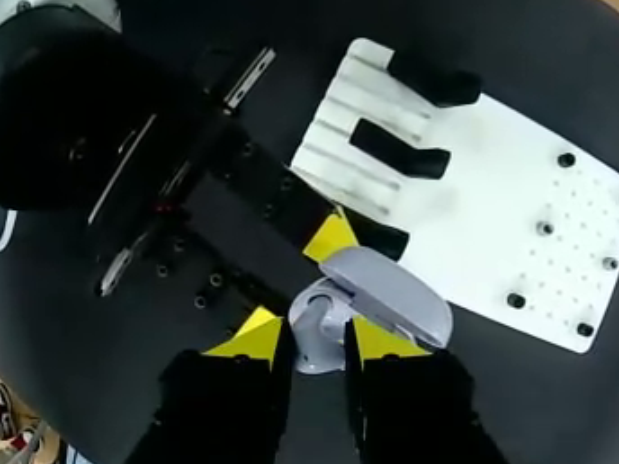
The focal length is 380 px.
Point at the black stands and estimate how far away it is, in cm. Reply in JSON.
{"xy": [398, 150], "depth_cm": 25.6}
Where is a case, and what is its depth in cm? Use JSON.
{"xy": [371, 290], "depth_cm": 11.1}
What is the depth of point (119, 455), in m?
0.254
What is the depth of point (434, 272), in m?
0.266
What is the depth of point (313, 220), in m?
0.133
